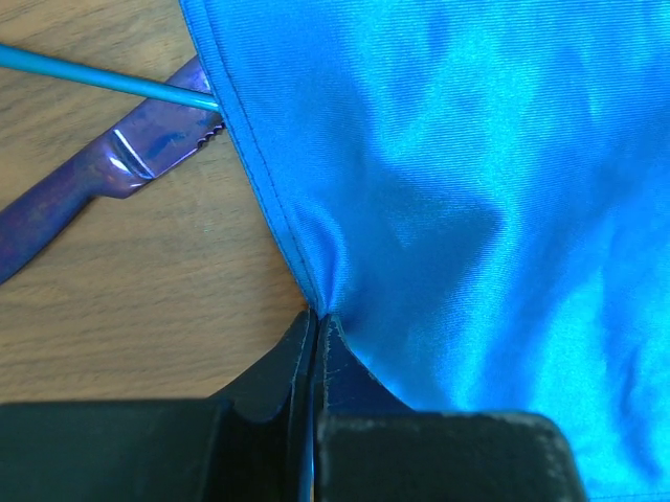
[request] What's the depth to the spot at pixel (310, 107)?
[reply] Approximately 12 cm.
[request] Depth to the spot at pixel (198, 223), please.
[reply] Maybe 14 cm.
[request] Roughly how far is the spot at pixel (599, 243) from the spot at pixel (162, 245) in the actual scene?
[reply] Close to 15 cm.
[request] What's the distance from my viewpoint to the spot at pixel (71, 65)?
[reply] Estimated at 11 cm.
